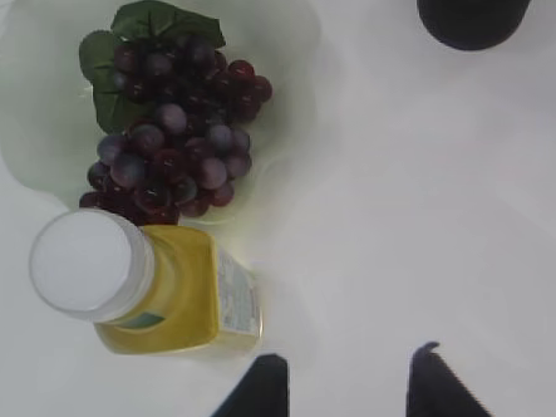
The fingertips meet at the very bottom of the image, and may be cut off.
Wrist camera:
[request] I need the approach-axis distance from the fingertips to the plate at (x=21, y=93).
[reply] 31.7 centimetres forward.
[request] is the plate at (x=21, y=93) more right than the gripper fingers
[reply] nope
